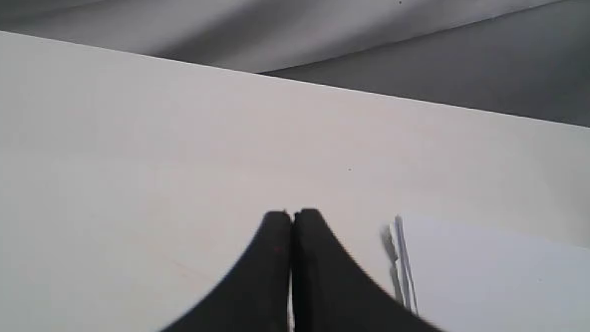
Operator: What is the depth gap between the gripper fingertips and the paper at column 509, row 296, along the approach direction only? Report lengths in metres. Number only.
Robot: 0.214
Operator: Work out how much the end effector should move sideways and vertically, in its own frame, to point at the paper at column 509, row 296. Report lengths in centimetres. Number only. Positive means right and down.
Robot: (17.0, 18.0)
